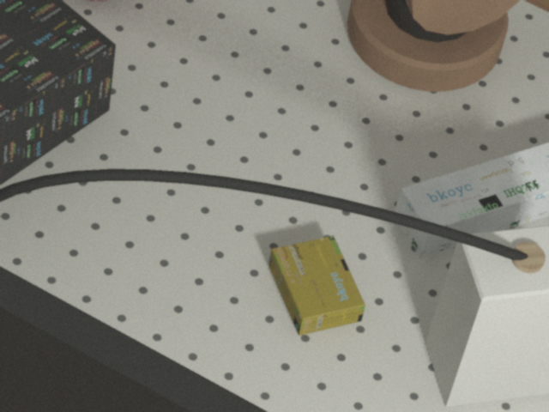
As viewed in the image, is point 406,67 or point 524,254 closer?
point 524,254

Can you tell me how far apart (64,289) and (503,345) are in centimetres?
34.0

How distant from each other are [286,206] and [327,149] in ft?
0.234

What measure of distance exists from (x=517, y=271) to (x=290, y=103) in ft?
1.094

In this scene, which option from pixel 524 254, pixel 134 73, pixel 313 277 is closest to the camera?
pixel 524 254

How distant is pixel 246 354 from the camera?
1.700 m

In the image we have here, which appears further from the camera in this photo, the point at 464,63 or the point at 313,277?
the point at 464,63

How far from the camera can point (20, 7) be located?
1778 mm

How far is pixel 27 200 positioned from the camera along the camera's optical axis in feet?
5.788

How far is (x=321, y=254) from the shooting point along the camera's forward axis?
5.703 ft

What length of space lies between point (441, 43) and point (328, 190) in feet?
0.561

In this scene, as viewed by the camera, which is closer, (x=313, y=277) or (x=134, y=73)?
(x=313, y=277)

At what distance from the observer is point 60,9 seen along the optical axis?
1.782 meters

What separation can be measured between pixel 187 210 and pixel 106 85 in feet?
0.402

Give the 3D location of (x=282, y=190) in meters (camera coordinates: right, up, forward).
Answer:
(0.005, 0.010, 1.498)

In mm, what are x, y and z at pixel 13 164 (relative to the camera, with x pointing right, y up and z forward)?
(-206, 33, 1763)

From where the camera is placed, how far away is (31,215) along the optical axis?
5.760 feet

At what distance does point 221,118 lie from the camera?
6.042ft

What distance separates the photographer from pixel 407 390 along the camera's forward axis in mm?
1698

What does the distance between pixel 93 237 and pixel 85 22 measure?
17.3 cm

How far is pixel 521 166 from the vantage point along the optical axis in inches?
70.93

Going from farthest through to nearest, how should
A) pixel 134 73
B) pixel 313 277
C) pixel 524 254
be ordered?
1. pixel 134 73
2. pixel 313 277
3. pixel 524 254

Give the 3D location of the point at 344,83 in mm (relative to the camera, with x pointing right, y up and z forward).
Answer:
(59, 103, 1882)
